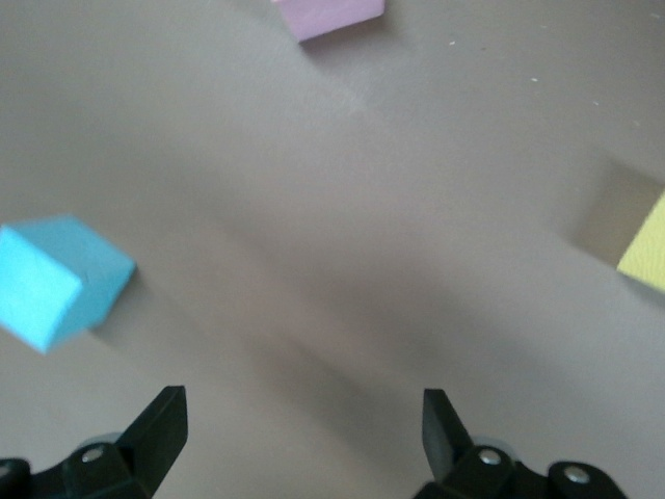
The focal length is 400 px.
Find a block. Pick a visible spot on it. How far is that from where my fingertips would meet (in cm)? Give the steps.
Where the fingertips would meet: pixel (308, 397), depth ~ 16.4 cm
Block: pixel (63, 274), depth ~ 25.2 cm
Ahead = object depth - fingertip depth = 25.2 - 16.4 = 8.8 cm
Right of the fingertips ~ -16.0 cm
Down from the fingertips ~ -4.5 cm
Total distance = sqrt(ahead**2 + right**2 + down**2) = sqrt(8.8**2 + (-16.0)**2 + (-4.5)**2) = 18.8 cm
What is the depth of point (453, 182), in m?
0.272
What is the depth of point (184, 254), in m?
0.304
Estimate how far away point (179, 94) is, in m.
0.283
